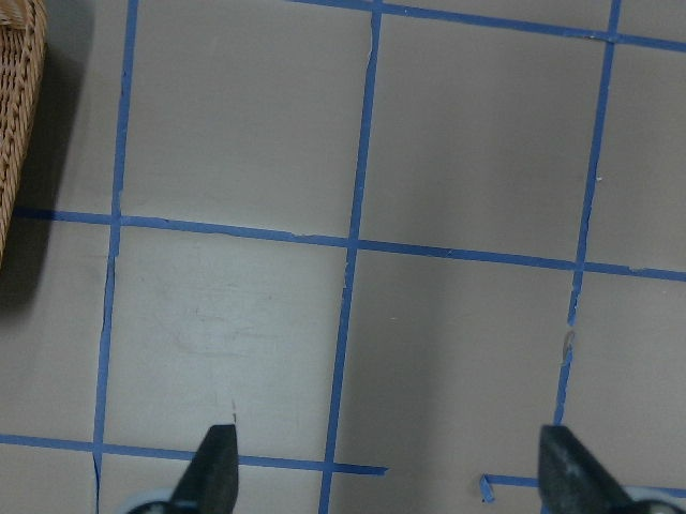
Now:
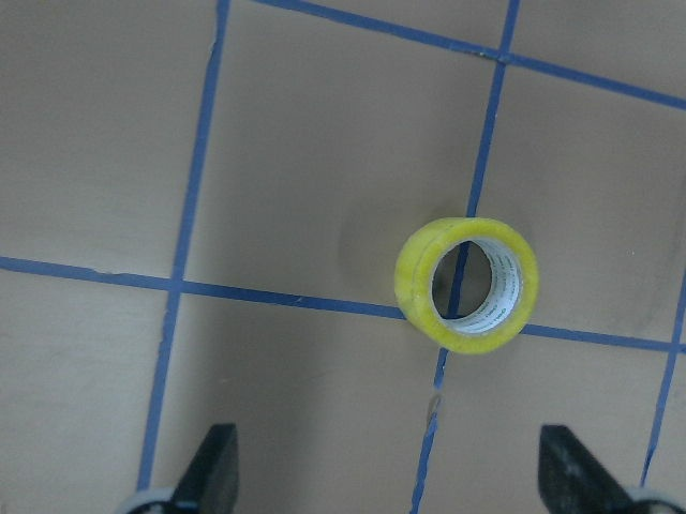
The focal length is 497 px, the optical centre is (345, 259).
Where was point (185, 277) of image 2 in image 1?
[360, 237]
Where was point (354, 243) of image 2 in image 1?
[492, 203]
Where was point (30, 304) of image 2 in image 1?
[248, 261]
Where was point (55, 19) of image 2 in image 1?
[259, 47]
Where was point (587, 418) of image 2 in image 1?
out of view
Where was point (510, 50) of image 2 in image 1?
[618, 31]
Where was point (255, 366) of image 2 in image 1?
[416, 307]
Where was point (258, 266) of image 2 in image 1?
[416, 225]
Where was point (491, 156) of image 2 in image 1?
[607, 122]
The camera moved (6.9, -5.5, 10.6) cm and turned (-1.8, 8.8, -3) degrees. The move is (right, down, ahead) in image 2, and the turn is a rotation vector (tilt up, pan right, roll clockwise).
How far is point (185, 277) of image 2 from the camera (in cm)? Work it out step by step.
Match in image 1: (360, 237)
Lens distortion: small
Without the rotation = (360, 237) rotated by (1.8, -8.8, 3) degrees = (285, 220)
Disparity in x = 285 − 185 = 100 px
Pixels from centre = 285 − 345 = -60 px
Depth = (focal length × move right − pixels from centre × move ahead) ÷ disparity = (497 × 6.9 − (-60) × 10.6) ÷ 100 = (3429.3 − (-636)) ÷ 100 = 4065.3 ÷ 100 = 40.7 cm
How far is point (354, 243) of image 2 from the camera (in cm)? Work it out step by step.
Match in image 1: (492, 203)
Lens distortion: small
Without the rotation = (492, 203) rotated by (1.8, -8.8, 3) degrees = (415, 195)
Disparity in x = 415 − 354 = 61 px
Pixels from centre = 415 − 345 = 70 px
Depth = (focal length × move right − pixels from centre × move ahead) ÷ disparity = (497 × 6.9 − 70 × 10.6) ÷ 61 = (3429.3 − 742) ÷ 61 = 2687.3 ÷ 61 = 44.1 cm
